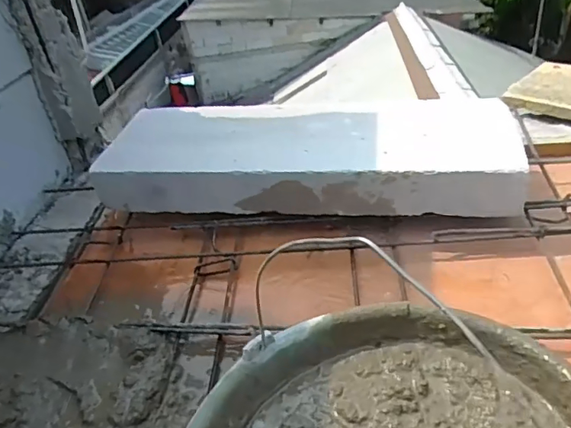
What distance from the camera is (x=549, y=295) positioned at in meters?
0.578

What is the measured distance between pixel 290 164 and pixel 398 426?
41.9 cm

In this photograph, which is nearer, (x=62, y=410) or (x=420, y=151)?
(x=62, y=410)

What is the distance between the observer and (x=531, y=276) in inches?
23.82

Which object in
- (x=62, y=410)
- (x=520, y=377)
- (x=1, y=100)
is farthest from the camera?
(x=1, y=100)

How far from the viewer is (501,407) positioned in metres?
0.327

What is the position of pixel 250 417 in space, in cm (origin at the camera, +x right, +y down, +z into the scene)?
(-2.4, 14.1, 35.4)

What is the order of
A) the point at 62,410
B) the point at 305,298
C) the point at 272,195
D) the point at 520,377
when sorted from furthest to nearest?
the point at 272,195 > the point at 305,298 > the point at 62,410 > the point at 520,377

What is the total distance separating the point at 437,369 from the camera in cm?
36.2

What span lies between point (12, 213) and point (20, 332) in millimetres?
311

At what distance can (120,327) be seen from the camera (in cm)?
59.2

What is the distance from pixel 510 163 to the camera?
62.9 cm

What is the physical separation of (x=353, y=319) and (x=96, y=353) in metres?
0.326

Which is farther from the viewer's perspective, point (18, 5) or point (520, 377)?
point (18, 5)

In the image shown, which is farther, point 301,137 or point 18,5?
point 18,5

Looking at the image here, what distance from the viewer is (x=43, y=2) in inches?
35.23

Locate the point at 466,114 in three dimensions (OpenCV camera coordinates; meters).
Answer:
(0.265, -0.146, 0.752)

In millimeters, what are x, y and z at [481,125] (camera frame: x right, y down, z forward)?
(271, -123, 708)

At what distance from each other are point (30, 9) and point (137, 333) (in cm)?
63.4

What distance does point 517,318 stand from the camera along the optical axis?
1.856 feet

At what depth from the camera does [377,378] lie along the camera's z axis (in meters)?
0.362

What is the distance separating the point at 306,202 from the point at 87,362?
33.9cm

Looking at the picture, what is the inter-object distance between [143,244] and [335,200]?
0.980 ft
